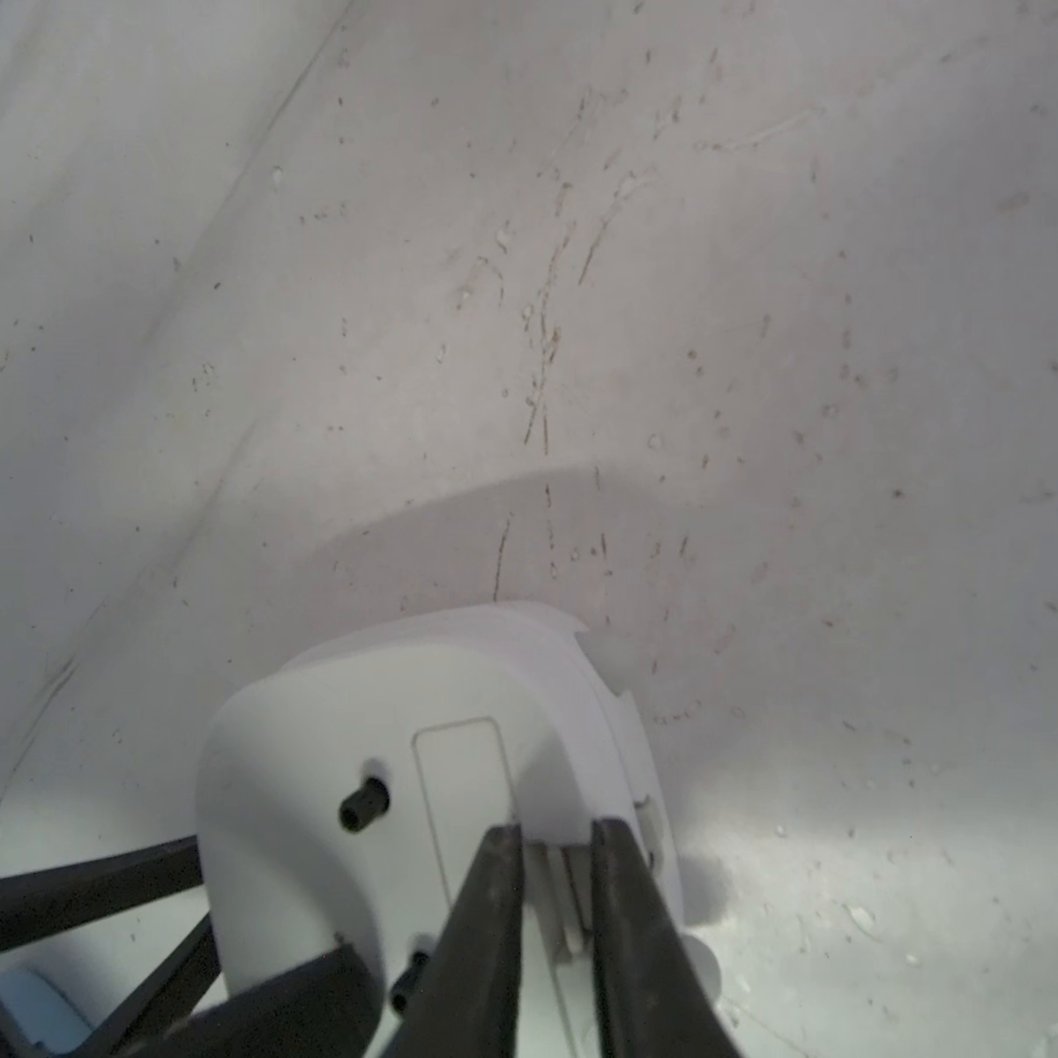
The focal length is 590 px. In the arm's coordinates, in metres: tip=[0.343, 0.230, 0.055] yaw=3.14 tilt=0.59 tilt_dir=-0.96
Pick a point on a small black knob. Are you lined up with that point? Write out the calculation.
Small black knob: pixel (365, 806)
Going straight down, the gripper lands at: (558, 850)
Gap right in the image ≈ -0.034 m
Gap up in the image ≈ 0.004 m
Image right, in the arm's axes = (cos(yaw), sin(yaw)) = (cos(3.14), sin(3.14)) = (-1.000, 0.002)
Image up, in the arm's axes = (-sin(yaw), cos(yaw)) = (-0.002, -1.000)
Move = gap right × image right + gap up × image up = -0.034 × (-1.000, 0.002) + 0.004 × (-0.002, -1.000) = (0.034, -0.004) m
Target = tip + move = (0.343, 0.230) + (0.034, -0.004) = (0.377, 0.226) m
Distance to move = √(0.034² + (-0.004)²) = 0.034 m
Lined up (within 0.02 m)? 0.034 ≥ 0.02, so no
